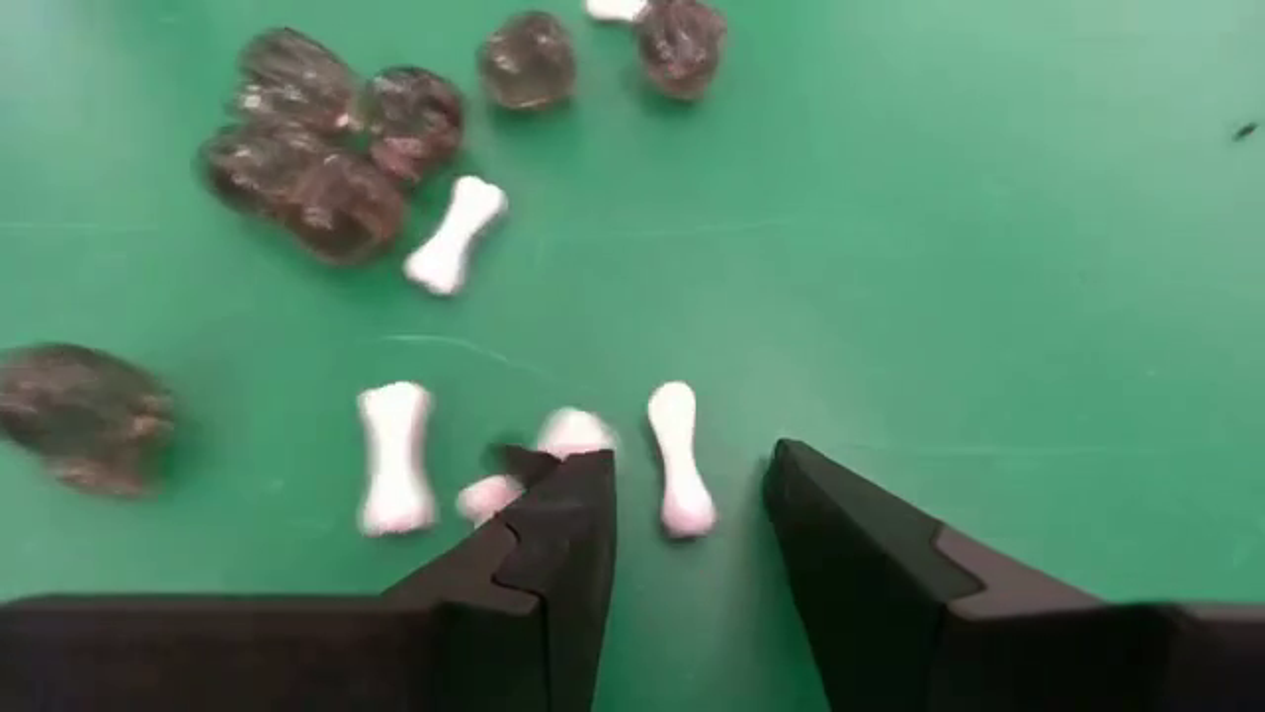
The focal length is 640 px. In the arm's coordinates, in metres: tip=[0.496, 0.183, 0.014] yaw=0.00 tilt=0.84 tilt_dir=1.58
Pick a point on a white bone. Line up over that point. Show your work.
White bone: at (676, 459)
Going straight down, the gripper lands at: (701, 467)
Error right in the image ≈ -0.004 m
Error up in the image ≈ 0.000 m
Image right, in the arm's axes = (cos(yaw), sin(yaw)) = (cos(0.00), sin(0.00)) = (1.000, 0.000)
Image up, in the arm's axes = (-sin(yaw), cos(yaw)) = (0.000, 1.000)
Move = error right × image right + error up × image up = -0.004 × (1.000, 0.000) + 0.000 × (0.000, 1.000) = (-0.004, 0.000) m
Goal = tip + move = (0.496, 0.183) + (-0.004, 0.000) = (0.492, 0.183) m
Distance to move = √((-0.004)² + 0.000²) = 0.004 m
Lined up before moving (within 0.02 m)? 0.004 < 0.02, so yes
